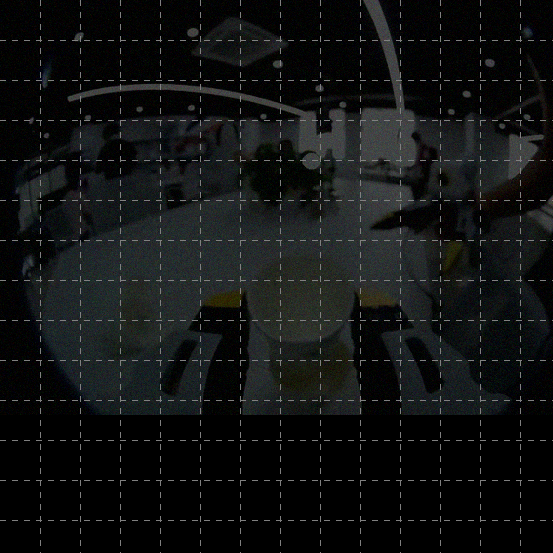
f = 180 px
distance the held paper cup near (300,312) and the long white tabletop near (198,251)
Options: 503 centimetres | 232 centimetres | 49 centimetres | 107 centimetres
49 centimetres
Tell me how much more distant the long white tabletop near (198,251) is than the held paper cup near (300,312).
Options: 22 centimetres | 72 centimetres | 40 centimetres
40 centimetres
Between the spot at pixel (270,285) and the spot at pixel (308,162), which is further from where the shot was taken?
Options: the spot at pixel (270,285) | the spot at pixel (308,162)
the spot at pixel (308,162)
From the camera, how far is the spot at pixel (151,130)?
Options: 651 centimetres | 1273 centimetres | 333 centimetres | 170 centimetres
333 centimetres
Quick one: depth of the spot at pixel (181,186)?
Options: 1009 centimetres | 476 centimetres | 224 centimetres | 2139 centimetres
224 centimetres
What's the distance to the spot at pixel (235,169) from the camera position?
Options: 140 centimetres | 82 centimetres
140 centimetres
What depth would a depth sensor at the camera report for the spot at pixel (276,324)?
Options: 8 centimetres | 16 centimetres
8 centimetres
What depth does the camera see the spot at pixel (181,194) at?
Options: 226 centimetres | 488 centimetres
226 centimetres
